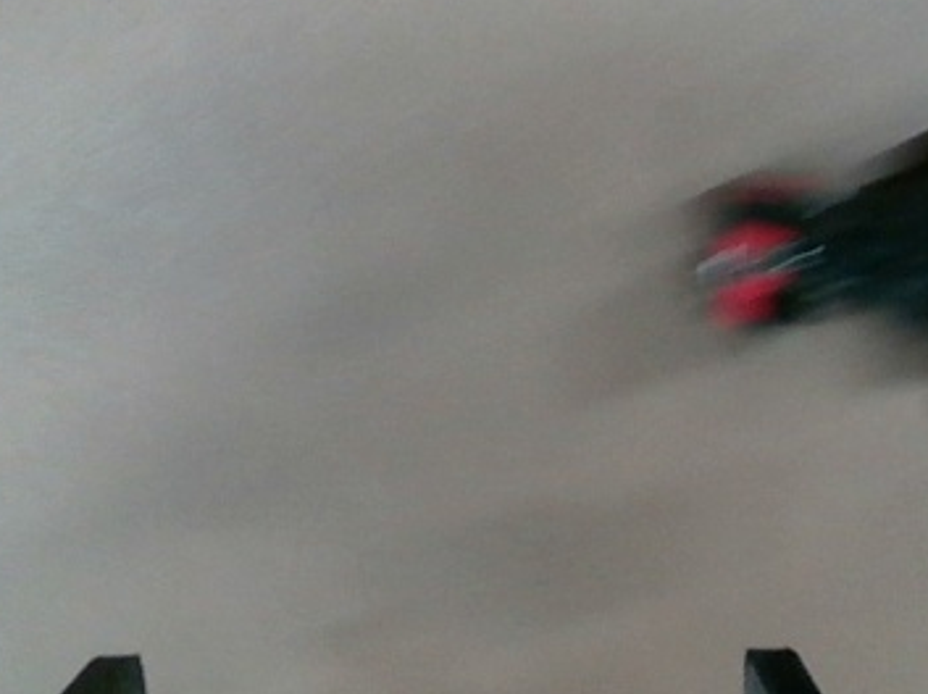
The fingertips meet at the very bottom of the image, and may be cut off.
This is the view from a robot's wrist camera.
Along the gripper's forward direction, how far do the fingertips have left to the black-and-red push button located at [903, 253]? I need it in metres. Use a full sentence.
The approach depth from the fingertips to the black-and-red push button located at [903, 253] is about 0.029 m.

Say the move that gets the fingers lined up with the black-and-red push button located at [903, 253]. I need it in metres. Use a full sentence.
The lateral and vertical move bringing the gripper in line with the black-and-red push button located at [903, 253] is 0.082 m to the right and 0.065 m up.

